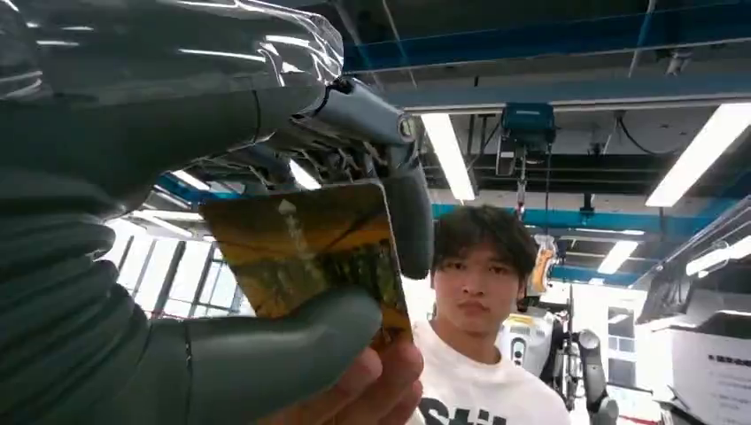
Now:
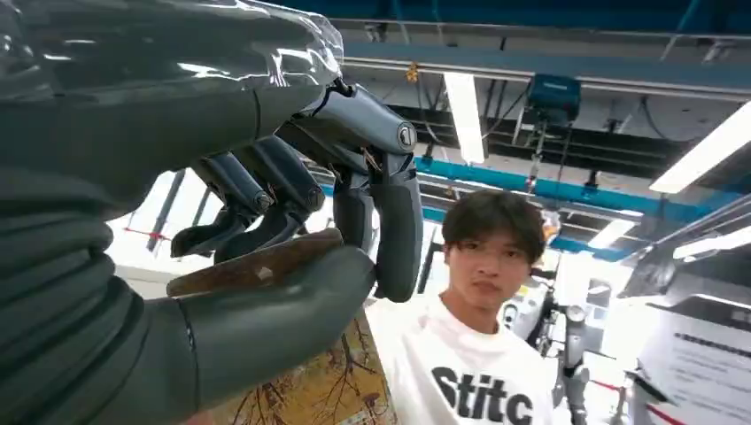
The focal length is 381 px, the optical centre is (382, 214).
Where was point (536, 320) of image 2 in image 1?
[547, 351]
